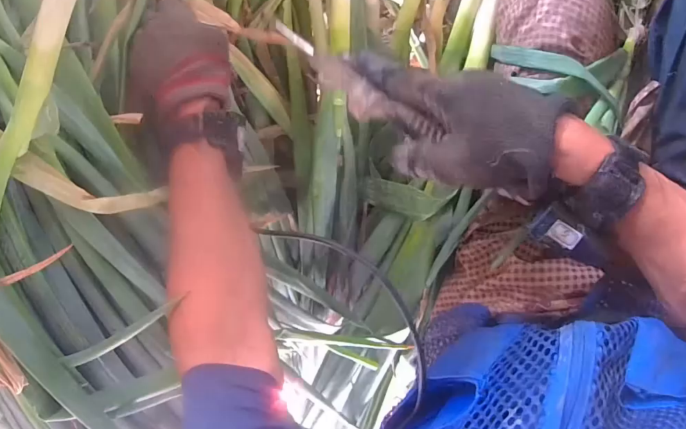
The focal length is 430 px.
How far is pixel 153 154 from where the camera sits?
41.7cm

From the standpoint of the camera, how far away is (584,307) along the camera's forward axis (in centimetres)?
32.9

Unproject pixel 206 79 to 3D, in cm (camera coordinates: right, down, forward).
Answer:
(-11.3, -11.2, 32.9)

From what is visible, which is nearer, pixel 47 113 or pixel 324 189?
pixel 47 113

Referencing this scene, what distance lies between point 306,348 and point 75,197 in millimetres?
395

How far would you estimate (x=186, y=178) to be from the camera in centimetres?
31.7

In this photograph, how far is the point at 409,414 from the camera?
0.326 metres

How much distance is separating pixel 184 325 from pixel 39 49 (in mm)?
217

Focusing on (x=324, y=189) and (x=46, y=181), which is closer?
(x=46, y=181)

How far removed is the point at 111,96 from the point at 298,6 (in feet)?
0.853

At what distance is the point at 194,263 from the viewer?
295 millimetres

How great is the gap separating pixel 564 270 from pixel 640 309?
0.084 metres

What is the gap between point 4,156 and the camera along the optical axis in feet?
0.734

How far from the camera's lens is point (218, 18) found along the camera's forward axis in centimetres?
38.4

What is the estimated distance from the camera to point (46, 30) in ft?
0.679

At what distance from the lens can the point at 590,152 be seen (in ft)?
0.777

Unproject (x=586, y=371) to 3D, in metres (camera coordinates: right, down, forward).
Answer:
(0.144, 0.097, 0.208)

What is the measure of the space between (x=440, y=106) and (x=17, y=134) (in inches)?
11.70

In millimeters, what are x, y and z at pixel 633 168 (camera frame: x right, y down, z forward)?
(190, -20, 227)

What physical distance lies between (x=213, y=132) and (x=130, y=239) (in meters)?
0.129
